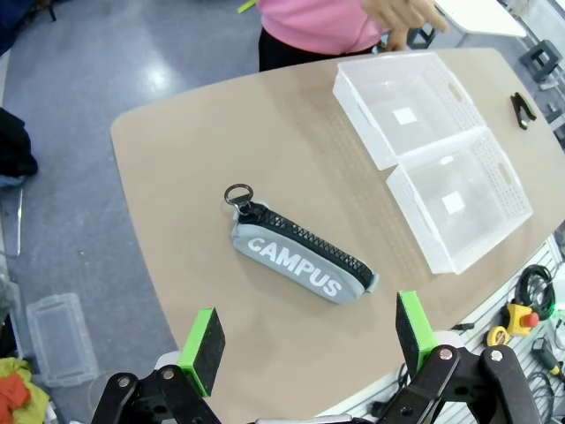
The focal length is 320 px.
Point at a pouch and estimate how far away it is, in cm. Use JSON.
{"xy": [300, 256], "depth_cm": 43.7}
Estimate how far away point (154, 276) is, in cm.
45.0
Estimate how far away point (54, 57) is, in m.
1.545
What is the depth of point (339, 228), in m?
0.527
